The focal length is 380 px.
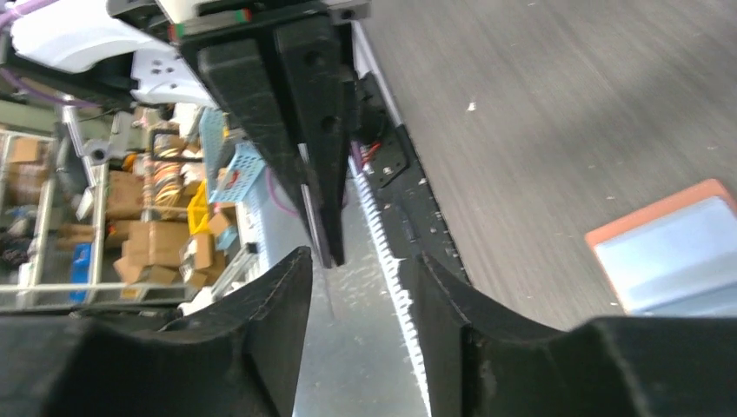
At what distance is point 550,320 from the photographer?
372 mm

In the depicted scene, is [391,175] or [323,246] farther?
[391,175]

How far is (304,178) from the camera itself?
18.4 centimetres

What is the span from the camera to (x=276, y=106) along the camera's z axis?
0.526 ft

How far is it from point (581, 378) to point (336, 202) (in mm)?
160

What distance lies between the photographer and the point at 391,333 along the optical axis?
536mm

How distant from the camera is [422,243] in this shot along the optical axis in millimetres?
511

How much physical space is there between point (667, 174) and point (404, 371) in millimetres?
378

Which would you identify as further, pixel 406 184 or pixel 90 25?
pixel 406 184

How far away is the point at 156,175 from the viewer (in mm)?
3686

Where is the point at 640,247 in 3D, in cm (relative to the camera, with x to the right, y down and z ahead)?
(22.7, 3.1, 31.4)

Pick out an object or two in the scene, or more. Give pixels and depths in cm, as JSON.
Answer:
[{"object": "card holder", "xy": [678, 252], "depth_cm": 29.4}]

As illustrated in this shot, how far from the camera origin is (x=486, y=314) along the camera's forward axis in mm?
80

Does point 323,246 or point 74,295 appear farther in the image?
point 74,295

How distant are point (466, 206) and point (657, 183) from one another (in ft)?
0.64

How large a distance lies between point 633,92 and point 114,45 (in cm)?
45.2

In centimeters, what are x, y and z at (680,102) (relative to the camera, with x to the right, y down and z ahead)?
(25.7, -8.9, 30.9)

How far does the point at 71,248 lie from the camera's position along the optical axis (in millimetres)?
3484
